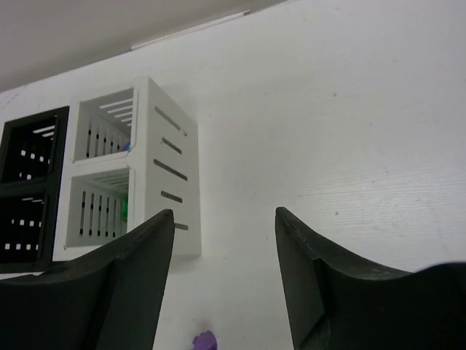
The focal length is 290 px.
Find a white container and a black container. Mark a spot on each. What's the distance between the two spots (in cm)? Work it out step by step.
White container: at (99, 164), depth ≈ 29.8 cm
Black container: at (33, 140), depth ≈ 38.4 cm
Offset across the image ≈ 13.6 cm
Depth offset = 38.4 - 29.8 = 8.6 cm
Total distance = √(offset across the image² + depth offset²) = √(13.6² + 8.6²) = 16.1 cm
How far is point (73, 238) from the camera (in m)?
0.297
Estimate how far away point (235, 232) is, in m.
0.369
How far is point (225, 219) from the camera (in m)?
0.378
